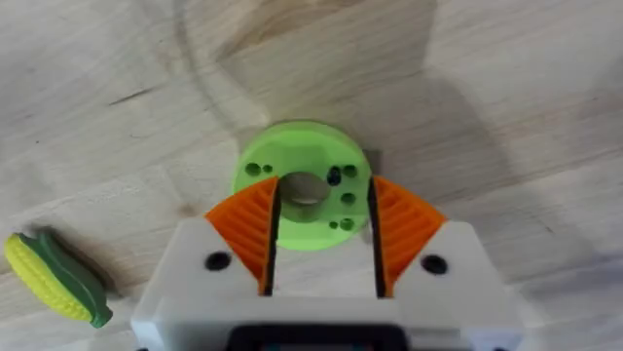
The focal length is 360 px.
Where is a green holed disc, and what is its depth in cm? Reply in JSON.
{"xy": [303, 146], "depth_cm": 20.4}
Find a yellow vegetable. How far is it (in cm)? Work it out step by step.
Pixel: (54, 278)
Endpoints: (11, 234), (110, 317)
Size in the image = sqrt((110 - 11)**2 + (317 - 234)**2) = 129 px
Actual size ~ 9.5 cm
Distance = focal length * actual size / size in the image = 360 * 9.5 / 129 = 26.5 cm
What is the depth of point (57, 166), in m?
0.242
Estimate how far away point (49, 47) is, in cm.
20.4
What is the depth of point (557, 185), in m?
0.231
